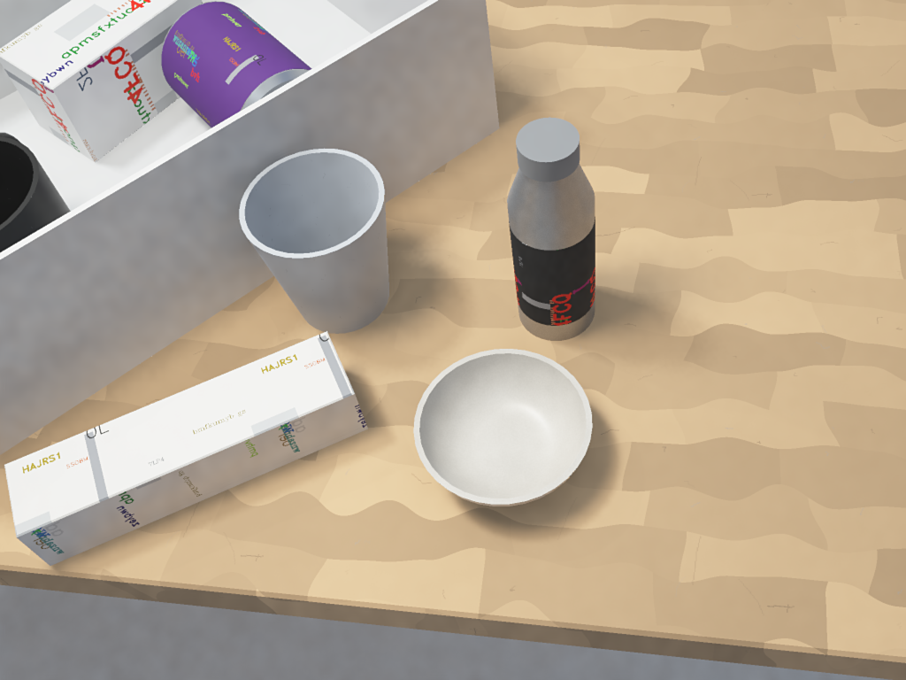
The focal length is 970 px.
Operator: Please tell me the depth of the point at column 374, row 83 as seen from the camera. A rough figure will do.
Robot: Roughly 563 mm
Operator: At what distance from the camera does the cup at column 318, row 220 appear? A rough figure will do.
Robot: Roughly 579 mm
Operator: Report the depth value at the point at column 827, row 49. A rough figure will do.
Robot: Roughly 668 mm
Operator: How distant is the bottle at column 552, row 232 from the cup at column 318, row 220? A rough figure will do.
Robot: Roughly 164 mm
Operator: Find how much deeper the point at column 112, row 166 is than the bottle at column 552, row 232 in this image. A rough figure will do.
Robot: Roughly 202 mm
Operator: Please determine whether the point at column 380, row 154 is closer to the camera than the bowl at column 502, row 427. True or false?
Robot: False
